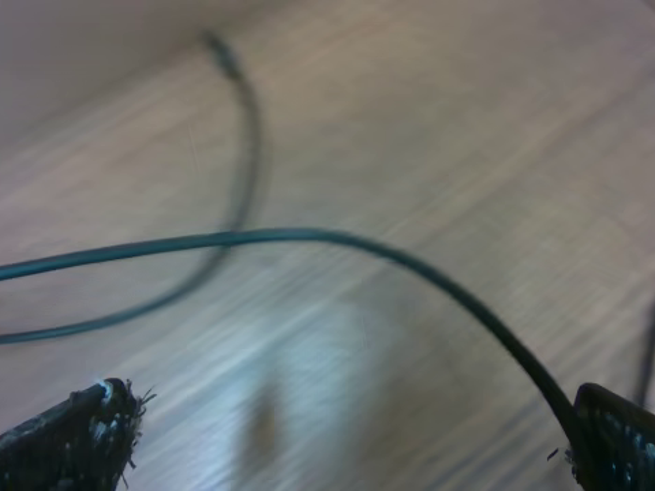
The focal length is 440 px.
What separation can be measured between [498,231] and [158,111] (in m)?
0.191

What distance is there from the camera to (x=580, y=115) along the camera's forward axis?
233 millimetres

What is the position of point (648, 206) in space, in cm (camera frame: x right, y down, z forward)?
(16.5, -2.0, 21.4)

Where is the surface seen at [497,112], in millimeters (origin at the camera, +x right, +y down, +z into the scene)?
(93, -73, 236)

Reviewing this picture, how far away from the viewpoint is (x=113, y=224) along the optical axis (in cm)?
22.7

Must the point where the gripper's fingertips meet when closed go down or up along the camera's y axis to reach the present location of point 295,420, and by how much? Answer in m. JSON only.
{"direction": "down", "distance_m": 0.042}

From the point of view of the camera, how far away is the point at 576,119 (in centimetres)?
23.2

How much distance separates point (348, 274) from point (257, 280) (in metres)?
0.044

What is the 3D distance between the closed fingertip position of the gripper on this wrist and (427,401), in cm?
11.0

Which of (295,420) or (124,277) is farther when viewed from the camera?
(124,277)

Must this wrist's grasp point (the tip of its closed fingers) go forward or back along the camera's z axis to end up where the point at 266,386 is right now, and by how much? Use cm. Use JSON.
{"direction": "forward", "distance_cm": 10.4}

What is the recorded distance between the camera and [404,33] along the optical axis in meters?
0.256

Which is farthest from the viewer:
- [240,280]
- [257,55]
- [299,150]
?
[257,55]

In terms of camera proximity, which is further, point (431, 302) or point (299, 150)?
point (299, 150)

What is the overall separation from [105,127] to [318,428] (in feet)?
0.627

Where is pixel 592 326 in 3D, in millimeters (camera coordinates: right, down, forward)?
(124, 38, 198)

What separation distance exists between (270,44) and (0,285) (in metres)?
0.187

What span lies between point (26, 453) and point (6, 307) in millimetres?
184

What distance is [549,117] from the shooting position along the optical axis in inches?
9.19

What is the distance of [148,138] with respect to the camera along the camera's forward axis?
242 mm

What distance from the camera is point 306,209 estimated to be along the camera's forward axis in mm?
224

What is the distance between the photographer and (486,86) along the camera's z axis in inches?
9.52

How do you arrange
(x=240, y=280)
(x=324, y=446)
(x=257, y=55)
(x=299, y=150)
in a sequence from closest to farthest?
(x=324, y=446)
(x=240, y=280)
(x=299, y=150)
(x=257, y=55)

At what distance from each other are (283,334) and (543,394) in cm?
12.0

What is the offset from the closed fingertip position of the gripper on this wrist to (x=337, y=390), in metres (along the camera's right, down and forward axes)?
(-0.002, 0.030, 0.101)

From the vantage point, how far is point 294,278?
0.213 m

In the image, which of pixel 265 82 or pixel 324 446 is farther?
pixel 265 82
